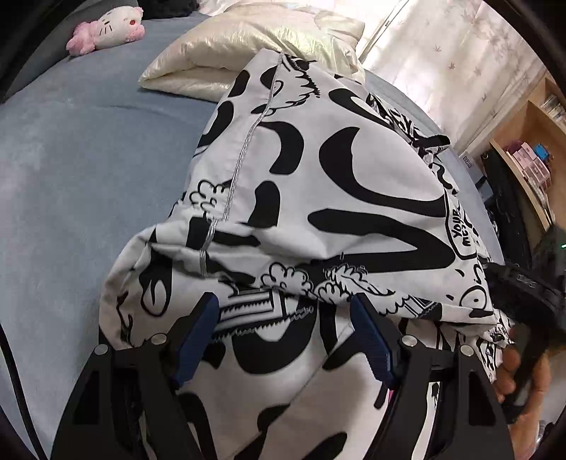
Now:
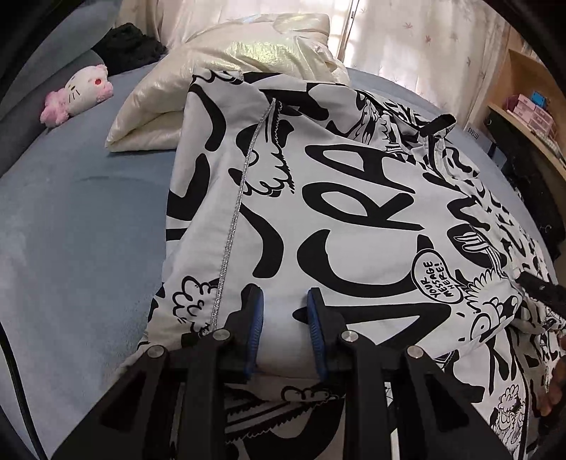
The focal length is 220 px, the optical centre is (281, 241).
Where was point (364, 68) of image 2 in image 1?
[381, 74]
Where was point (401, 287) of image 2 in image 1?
moved
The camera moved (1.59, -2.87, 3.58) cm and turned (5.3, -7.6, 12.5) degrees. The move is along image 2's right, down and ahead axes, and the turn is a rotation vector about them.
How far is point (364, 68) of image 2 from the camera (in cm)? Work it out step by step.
Same point in image 1: (381, 74)
Lens distortion: too large to triangulate
Estimated depth ≈ 82.1 cm
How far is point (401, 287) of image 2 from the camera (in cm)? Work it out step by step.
Same point in image 1: it moved, so can't triangulate
Estimated depth ≈ 12.6 cm
